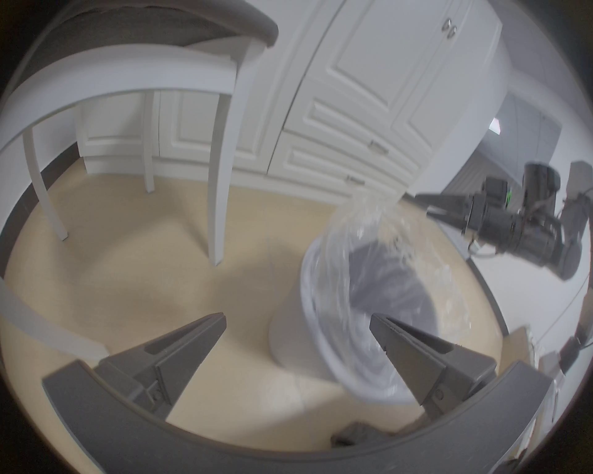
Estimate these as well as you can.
> Check if pixel x=318, y=148 is closer to camera than pixel x=420, y=173. True or false?
true
> Distance of pixel x=420, y=173 relative to pixel x=269, y=197 in m?
0.841 m
> Tell me the distance between the camera and pixel x=301, y=287. Answer in m.
0.146 m
